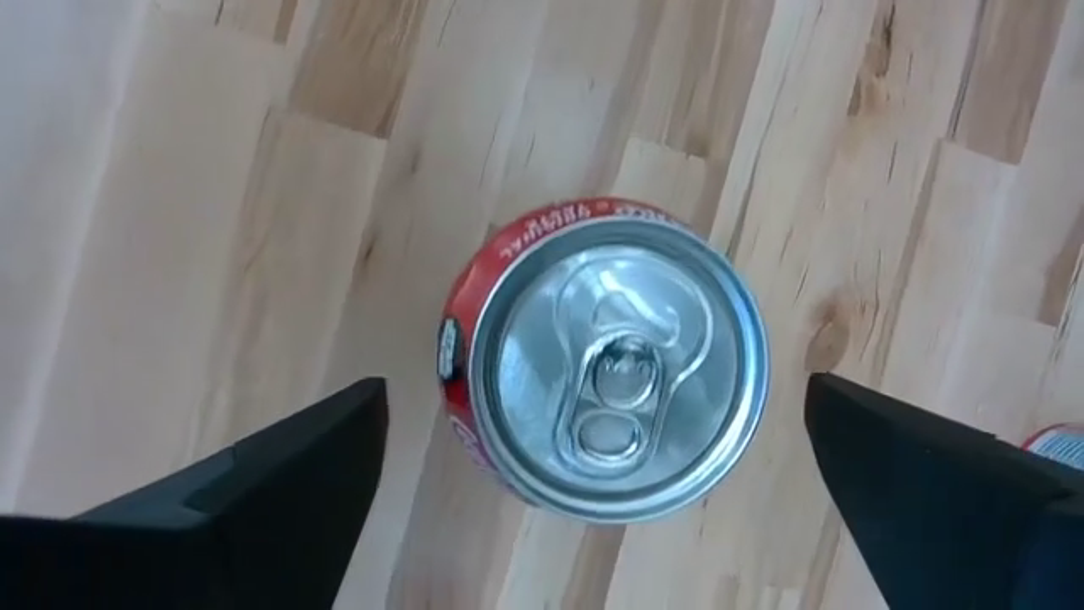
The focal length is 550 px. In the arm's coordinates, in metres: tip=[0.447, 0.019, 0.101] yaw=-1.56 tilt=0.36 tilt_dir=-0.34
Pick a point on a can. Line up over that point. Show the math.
Can: pixel (603, 339)
Going straight down, the gripper lands at: (596, 405)
Error right in the picture ≈ -0.001 m
Error up in the picture ≈ 0.014 m
Picture right, in the arm's axes = (cos(yaw), sin(yaw)) = (cos(-1.56), sin(-1.56)) = (0.011, -1.000)
Picture up, in the arm's axes = (-sin(yaw), cos(yaw)) = (1.000, 0.011)
Move = error right × picture right + error up × picture up = -0.001 × (0.011, -1.000) + 0.014 × (1.000, 0.011) = (0.014, 0.001) m
Target = tip + move = (0.447, 0.019) + (0.014, 0.001) = (0.461, 0.020) m
Distance to move = √(0.014² + 0.001²) = 0.014 m
Lined up before the move (within 0.02 m)? 0.014 < 0.02, so yes
